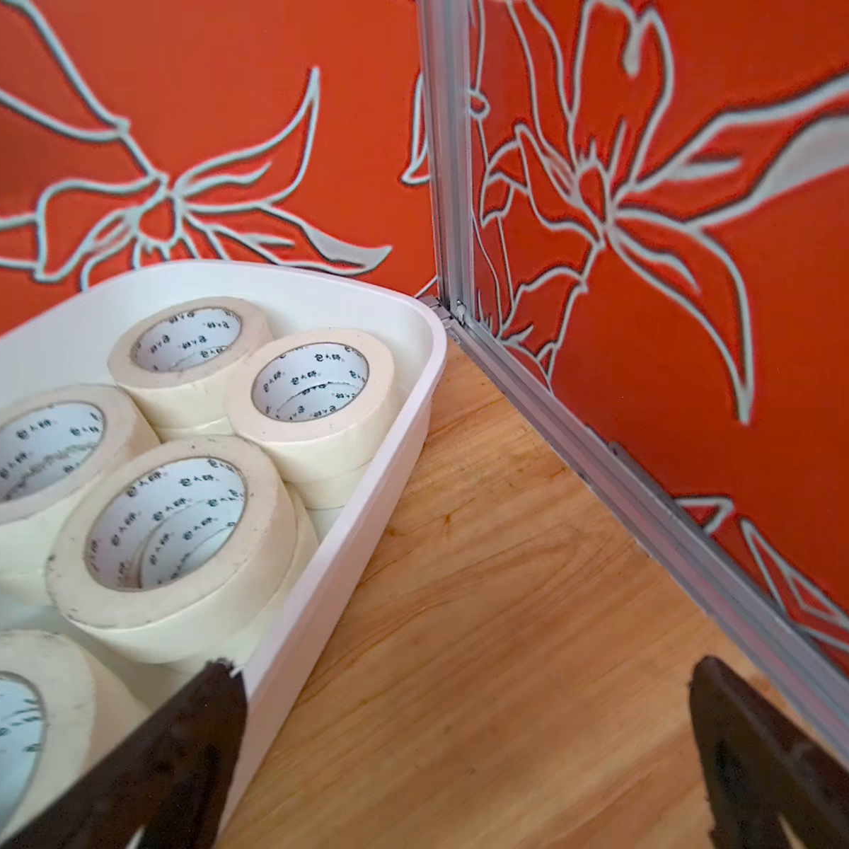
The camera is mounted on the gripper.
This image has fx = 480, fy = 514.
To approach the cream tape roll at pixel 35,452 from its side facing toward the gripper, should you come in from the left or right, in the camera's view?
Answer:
right
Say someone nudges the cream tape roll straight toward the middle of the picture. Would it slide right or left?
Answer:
right
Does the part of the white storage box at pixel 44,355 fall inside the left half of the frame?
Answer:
yes
